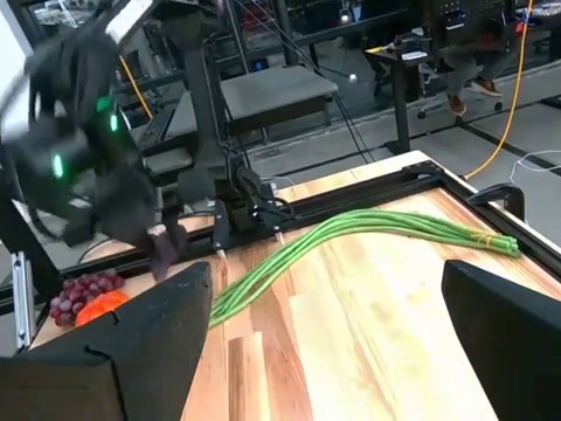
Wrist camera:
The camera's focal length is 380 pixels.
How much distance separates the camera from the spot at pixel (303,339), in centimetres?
It's about 46.6 centimetres away.
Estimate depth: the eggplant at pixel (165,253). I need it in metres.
0.493 metres.
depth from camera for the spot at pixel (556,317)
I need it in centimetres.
That's 6.7 centimetres.
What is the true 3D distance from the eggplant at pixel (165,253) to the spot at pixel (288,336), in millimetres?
I'd say 190 millimetres.
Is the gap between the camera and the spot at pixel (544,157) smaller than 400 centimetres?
yep
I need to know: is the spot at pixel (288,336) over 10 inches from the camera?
yep
